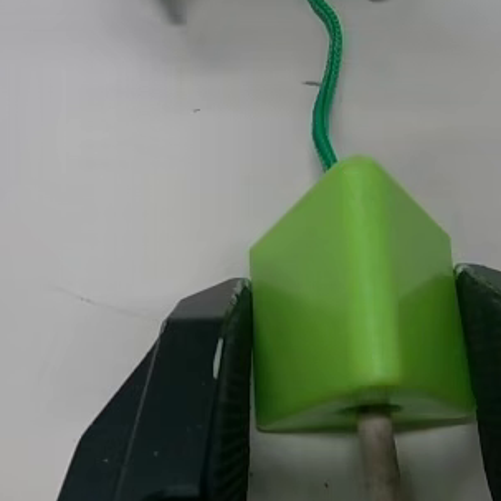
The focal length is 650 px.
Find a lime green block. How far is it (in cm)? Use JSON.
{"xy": [356, 319], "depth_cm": 7.7}
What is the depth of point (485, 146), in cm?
11.9
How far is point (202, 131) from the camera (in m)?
0.119
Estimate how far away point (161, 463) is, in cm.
6.0
